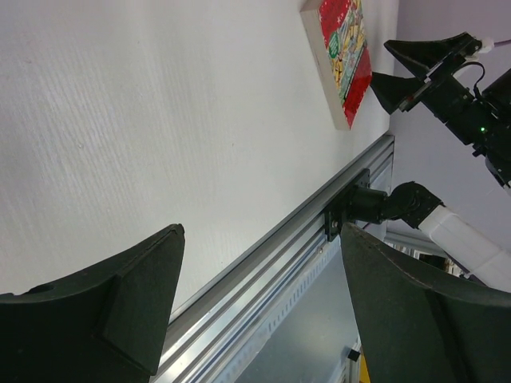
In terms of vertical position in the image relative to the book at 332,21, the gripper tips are further down.
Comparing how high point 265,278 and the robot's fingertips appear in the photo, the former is lower.
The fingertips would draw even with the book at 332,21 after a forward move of 33.4 cm.
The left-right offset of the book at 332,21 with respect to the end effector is 8.7 cm right.
